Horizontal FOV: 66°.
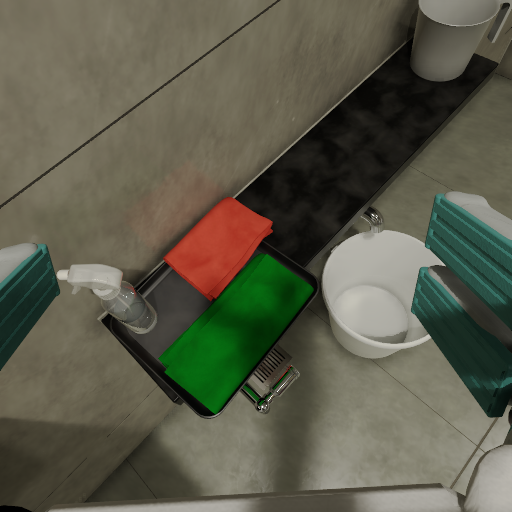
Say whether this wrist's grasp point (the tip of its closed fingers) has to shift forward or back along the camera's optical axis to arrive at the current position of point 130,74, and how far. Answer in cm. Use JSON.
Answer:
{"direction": "forward", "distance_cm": 25.5}

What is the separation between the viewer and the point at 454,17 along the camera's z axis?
0.732 meters

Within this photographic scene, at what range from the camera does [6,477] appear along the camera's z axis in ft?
2.174

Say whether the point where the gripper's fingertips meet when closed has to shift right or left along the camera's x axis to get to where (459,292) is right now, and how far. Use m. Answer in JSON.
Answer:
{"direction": "right", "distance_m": 0.066}

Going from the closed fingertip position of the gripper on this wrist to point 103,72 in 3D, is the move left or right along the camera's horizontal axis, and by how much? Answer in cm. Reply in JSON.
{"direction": "left", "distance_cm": 13.6}

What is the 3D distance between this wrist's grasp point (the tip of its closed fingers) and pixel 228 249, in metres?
0.476

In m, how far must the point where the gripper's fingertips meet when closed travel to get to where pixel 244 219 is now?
0.486

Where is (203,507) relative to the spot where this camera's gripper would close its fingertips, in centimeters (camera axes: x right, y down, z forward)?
(-0.1, 2.4, -8.9)

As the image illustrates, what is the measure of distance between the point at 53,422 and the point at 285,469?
23.65 inches

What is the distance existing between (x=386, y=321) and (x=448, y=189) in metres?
0.535

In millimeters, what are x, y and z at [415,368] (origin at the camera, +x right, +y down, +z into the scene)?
(441, 311, 1091)

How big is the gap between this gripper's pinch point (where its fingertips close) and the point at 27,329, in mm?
65

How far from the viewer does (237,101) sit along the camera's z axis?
52.7cm

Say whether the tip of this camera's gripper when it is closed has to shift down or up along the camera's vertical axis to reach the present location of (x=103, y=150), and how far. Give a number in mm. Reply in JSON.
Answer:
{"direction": "up", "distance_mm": 113}

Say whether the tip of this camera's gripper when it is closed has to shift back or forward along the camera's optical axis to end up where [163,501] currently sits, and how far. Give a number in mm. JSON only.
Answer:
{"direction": "back", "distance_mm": 88}

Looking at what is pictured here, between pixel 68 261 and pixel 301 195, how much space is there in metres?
0.367

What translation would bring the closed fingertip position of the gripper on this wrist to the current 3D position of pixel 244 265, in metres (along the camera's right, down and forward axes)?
(-0.013, 0.013, 0.472)

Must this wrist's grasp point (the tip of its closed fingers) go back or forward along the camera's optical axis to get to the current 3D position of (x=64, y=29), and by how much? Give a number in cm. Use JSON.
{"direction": "forward", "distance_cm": 18.7}

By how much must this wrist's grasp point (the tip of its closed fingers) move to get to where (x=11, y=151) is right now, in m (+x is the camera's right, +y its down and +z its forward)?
(-0.208, -0.093, 0.214)

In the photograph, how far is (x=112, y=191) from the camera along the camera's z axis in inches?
18.05
